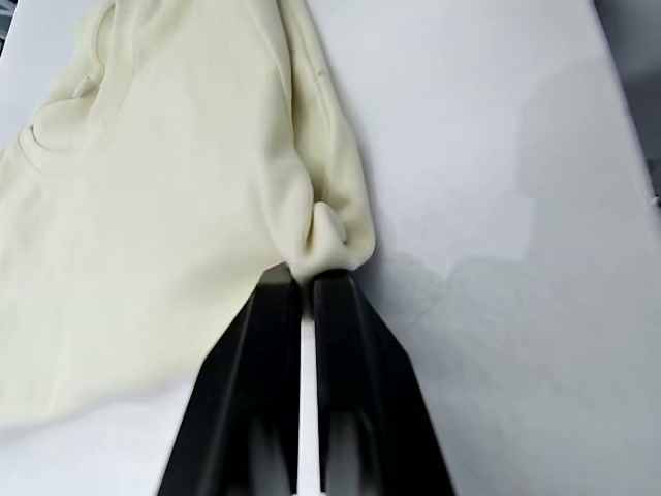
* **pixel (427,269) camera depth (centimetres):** 9.3
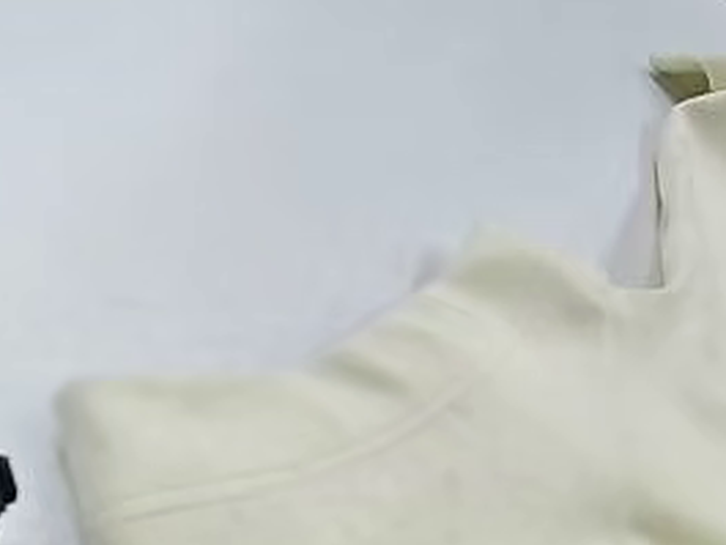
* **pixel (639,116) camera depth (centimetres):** 30.0
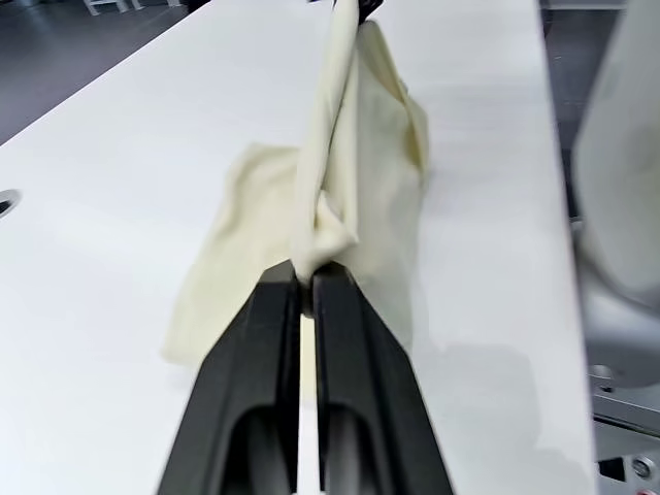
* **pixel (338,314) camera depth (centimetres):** 6.8
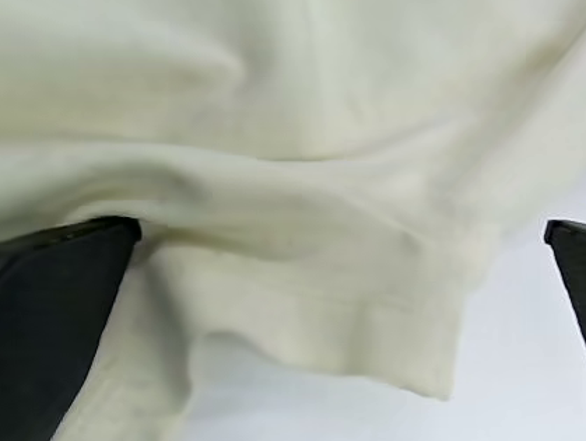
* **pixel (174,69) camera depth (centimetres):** 9.5
